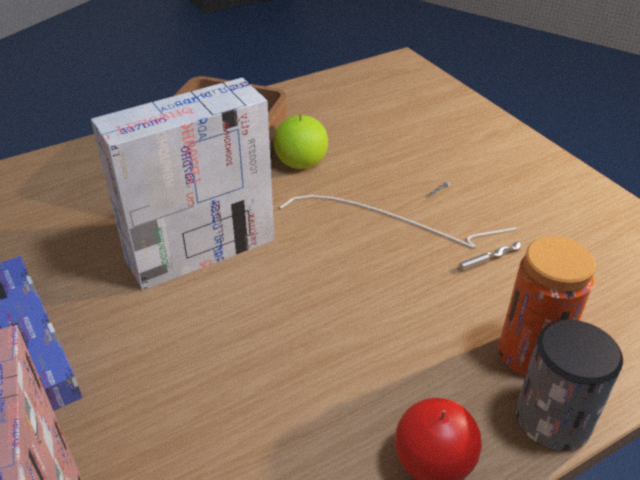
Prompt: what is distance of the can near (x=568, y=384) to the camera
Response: Looks like 59.6cm.

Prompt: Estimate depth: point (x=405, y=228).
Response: Approximately 90.7cm.

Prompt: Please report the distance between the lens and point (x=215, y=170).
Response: 77.2cm.

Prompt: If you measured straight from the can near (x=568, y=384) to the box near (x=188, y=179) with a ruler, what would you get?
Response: 43.7cm or so.

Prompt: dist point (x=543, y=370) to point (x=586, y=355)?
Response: Approximately 3.9cm.

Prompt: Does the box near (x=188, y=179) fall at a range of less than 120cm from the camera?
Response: yes

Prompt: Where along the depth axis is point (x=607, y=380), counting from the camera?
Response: Its depth is about 59.1cm.

